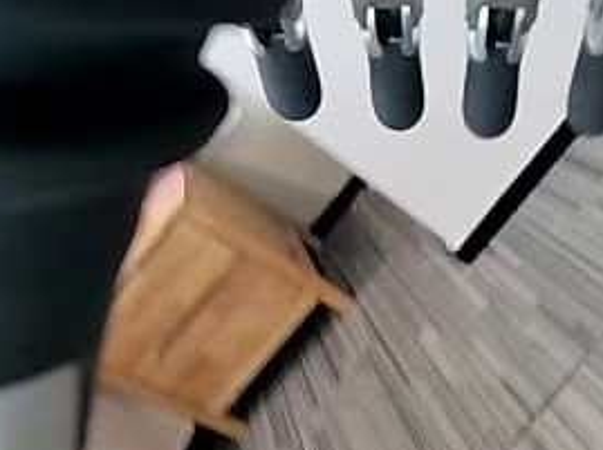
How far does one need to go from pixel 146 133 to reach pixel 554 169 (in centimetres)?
116.9

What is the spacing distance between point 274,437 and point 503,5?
1.259 meters

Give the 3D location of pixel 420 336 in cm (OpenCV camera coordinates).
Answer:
(19.8, 18.7, 115.9)

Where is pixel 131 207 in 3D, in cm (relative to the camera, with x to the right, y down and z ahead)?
(-1.6, -0.2, 7.1)

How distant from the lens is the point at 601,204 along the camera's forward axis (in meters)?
0.998

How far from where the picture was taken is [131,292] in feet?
4.226

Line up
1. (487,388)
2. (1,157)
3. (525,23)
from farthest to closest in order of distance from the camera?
(487,388) > (525,23) > (1,157)

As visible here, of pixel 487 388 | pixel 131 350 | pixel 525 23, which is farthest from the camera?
pixel 131 350

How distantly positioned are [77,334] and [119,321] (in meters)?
1.269

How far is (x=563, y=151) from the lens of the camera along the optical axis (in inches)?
45.52

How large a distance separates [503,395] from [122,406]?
70.0 cm

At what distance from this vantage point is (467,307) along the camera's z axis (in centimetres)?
110.6

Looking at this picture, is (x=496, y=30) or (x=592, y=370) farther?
(x=592, y=370)

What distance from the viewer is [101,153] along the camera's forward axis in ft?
0.202

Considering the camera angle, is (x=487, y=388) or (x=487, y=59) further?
(x=487, y=388)

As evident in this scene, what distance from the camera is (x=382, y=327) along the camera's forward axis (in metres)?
1.266

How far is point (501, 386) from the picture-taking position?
948 millimetres

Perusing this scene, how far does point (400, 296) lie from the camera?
1.278 m

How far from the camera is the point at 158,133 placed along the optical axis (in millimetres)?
65

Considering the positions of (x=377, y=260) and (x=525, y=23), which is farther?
(x=377, y=260)

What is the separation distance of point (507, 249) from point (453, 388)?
25.0 centimetres

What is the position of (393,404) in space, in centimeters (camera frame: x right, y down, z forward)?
(14.6, 28.3, 110.4)

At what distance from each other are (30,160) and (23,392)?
0.085ft
